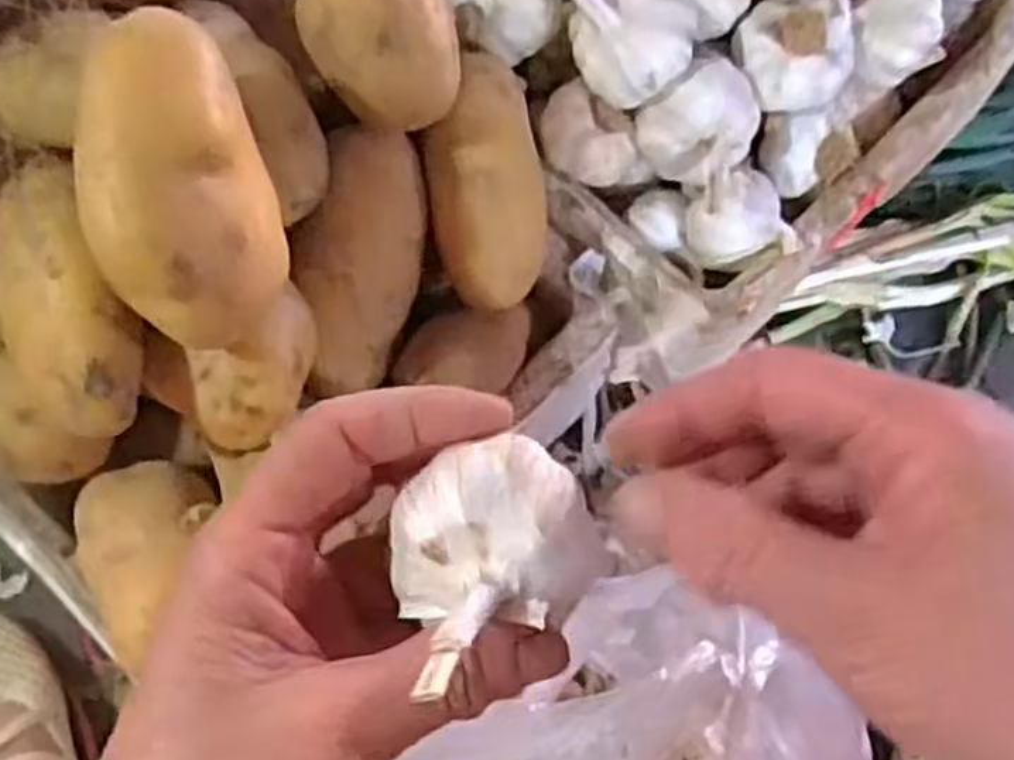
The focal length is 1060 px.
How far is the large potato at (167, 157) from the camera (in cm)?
41.8
